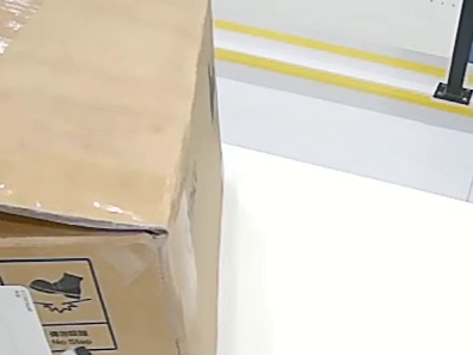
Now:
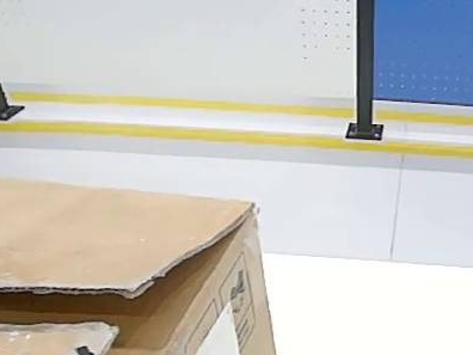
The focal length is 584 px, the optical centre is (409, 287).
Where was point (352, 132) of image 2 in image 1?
[441, 92]
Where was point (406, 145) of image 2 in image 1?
out of view
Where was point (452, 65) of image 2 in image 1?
out of view
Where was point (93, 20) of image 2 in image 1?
out of view
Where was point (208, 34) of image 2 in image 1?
out of view
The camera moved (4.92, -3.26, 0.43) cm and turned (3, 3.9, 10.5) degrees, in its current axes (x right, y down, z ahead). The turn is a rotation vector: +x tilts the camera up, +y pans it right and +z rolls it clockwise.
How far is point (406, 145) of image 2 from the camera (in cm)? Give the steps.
Same point in image 1: out of view, so can't triangulate
Depth ≈ 216.6 cm
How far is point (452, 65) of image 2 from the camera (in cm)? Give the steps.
Same point in image 1: out of view, so can't triangulate
Depth ≈ 212.7 cm
